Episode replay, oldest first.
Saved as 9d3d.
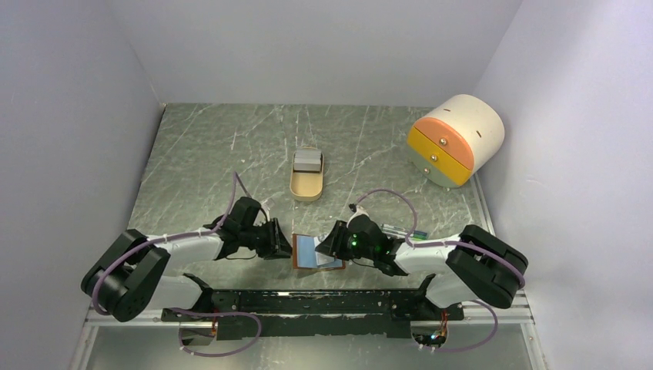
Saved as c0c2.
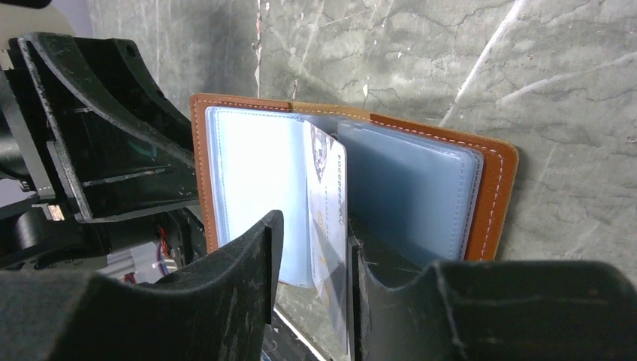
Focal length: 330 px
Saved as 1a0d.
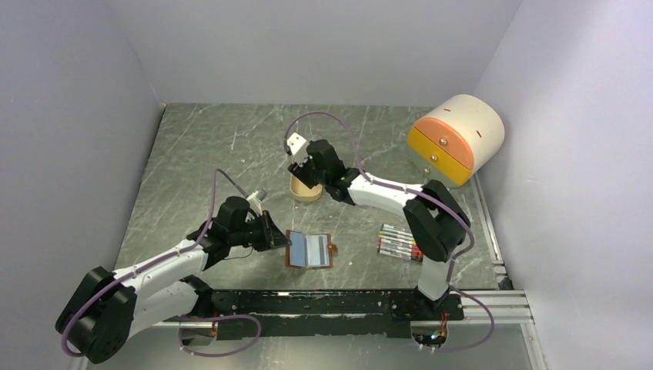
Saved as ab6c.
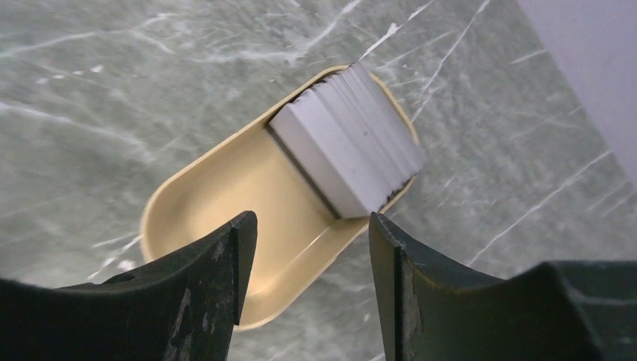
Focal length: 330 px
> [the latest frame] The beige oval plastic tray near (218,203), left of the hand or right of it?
Confirmed: left.
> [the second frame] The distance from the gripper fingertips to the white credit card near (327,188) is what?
1.2 inches away.
